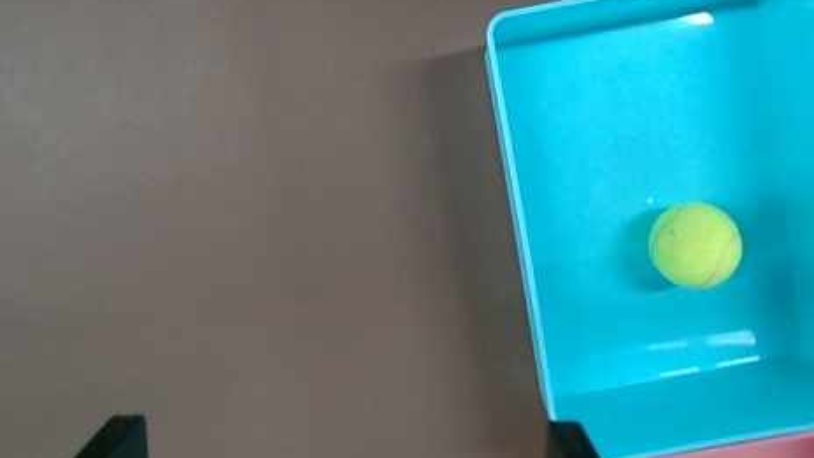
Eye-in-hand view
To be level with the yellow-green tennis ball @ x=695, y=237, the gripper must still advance 333mm.
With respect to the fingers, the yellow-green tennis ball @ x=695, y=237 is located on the right.
